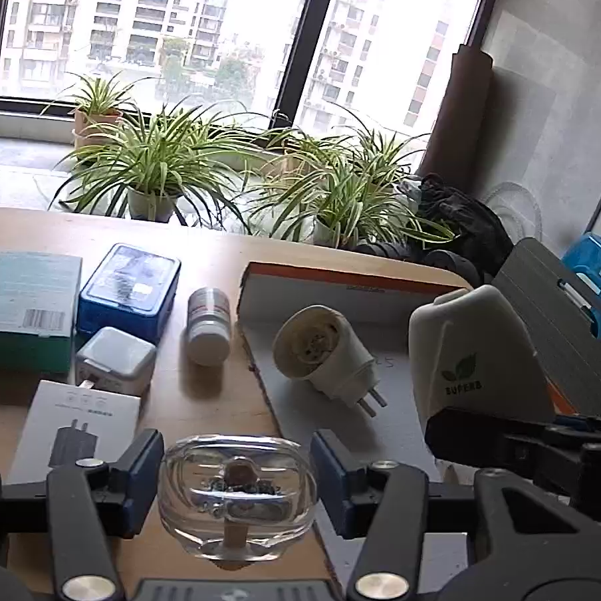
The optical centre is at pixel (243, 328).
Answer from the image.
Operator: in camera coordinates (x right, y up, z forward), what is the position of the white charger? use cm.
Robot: (-7.2, -2.0, 28.1)
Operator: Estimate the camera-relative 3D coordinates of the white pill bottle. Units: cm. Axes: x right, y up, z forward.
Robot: (-2.0, 0.2, 33.0)
